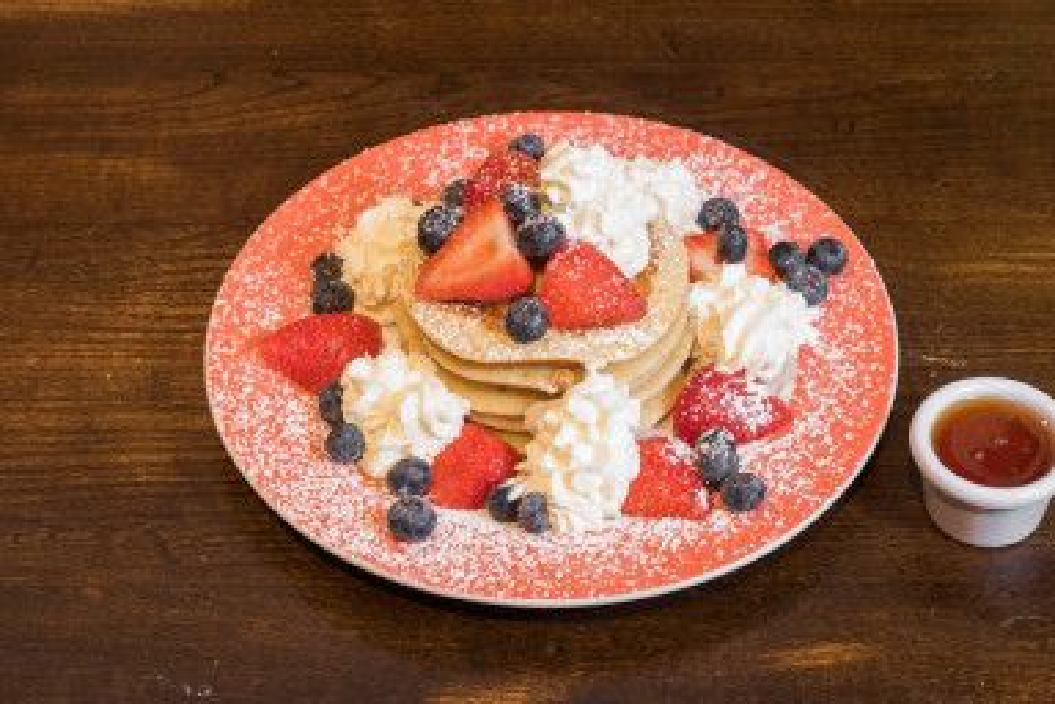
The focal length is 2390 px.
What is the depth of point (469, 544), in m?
0.938
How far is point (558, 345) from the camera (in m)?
0.927
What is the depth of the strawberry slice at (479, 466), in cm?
91.9
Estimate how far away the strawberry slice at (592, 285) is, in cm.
92.2
